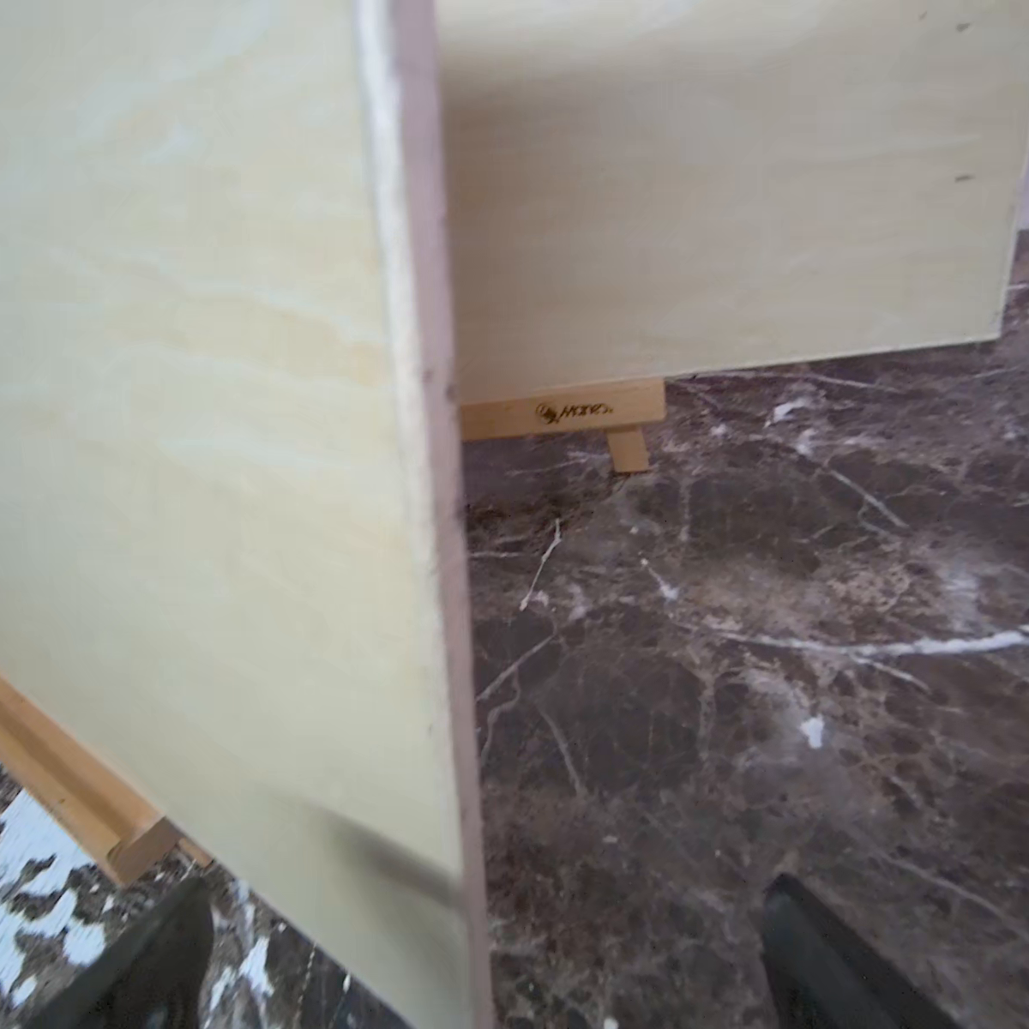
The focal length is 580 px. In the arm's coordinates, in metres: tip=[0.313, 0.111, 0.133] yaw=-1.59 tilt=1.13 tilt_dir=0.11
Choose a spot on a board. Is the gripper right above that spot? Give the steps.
Board: pixel (68, 244)
Going straight down, the gripper lands at: (595, 924)
Gap right in the picture ≈ -0.052 m
Gap up in the picture ≈ 0.067 m
Picture right, in the arm's axes = (cos(yaw), sin(yaw)) = (cos(-1.59), sin(-1.59)) = (-0.019, -1.000)
Picture up, in the arm's axes = (-sin(yaw), cos(yaw)) = (1.000, -0.019)
Move = gap right × picture right + gap up × picture up = -0.052 × (-0.019, -1.000) + 0.067 × (1.000, -0.019) = (0.068, 0.051) m
Goal = tip + move = (0.313, 0.111) + (0.068, 0.051) = (0.381, 0.162) m
Length of the move = √(0.068² + 0.051²) = 0.085 m
Lined up (within 0.02 m)? 0.085 ≥ 0.02, so no
